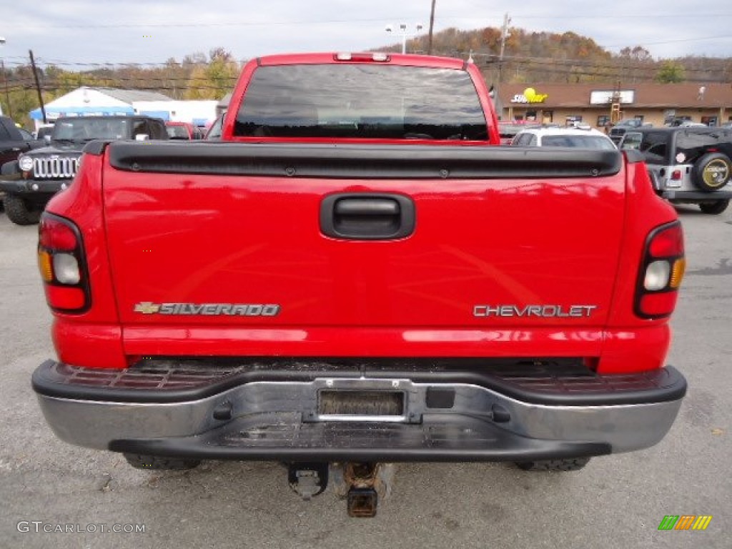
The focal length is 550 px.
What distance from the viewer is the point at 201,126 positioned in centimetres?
4578

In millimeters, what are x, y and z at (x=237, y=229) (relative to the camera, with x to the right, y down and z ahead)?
(-432, -153, 1837)

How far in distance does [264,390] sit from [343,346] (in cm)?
32

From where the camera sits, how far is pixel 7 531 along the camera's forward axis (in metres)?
2.40

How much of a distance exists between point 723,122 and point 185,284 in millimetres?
64480

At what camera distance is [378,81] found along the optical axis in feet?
11.3

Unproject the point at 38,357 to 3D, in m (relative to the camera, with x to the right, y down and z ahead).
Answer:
(-2.56, 0.65, 4.26)

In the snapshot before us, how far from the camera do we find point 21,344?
14.9 feet

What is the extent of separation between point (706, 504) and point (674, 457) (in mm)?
421

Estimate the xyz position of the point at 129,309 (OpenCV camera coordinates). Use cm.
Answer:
(-83, 12, 191)

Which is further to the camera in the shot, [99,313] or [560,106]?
[560,106]

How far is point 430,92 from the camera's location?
347cm

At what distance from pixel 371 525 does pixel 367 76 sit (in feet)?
8.44

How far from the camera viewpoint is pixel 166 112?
47.8m

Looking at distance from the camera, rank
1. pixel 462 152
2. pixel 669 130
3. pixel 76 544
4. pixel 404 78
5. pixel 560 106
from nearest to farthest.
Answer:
1. pixel 462 152
2. pixel 76 544
3. pixel 404 78
4. pixel 669 130
5. pixel 560 106

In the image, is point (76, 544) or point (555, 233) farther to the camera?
point (76, 544)

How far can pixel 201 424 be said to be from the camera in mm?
1890

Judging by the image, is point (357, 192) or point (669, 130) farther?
point (669, 130)

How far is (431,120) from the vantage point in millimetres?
3404

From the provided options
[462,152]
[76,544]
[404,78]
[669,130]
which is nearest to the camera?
[462,152]

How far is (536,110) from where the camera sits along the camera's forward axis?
56.6 meters

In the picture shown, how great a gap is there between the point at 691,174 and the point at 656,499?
968 cm

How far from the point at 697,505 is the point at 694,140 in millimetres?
9919
